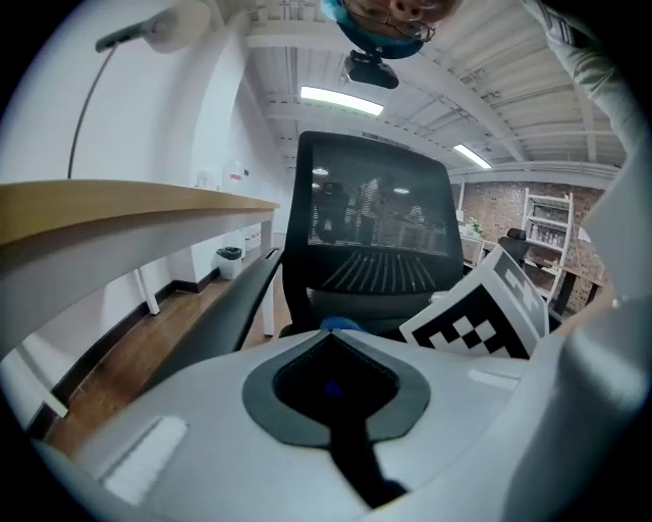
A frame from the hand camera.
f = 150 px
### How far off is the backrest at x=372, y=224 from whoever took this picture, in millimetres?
360 mm

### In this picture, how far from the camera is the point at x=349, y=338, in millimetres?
88 mm

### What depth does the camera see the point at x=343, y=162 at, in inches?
14.3 in

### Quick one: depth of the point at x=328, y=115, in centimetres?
267.6 cm

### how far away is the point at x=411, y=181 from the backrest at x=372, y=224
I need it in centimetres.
19.4 cm

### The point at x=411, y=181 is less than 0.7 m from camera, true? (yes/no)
yes

